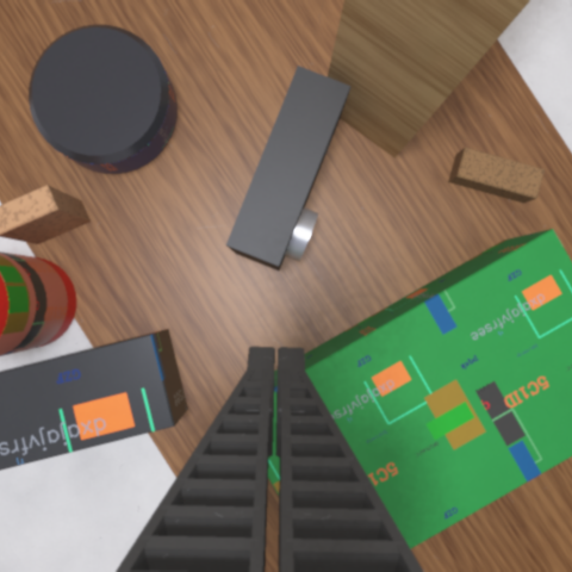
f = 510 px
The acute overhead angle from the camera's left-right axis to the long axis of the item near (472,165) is 16°.
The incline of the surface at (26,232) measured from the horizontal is 90°.
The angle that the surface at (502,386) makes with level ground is 0°.
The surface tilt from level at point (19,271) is 90°.
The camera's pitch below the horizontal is 89°.
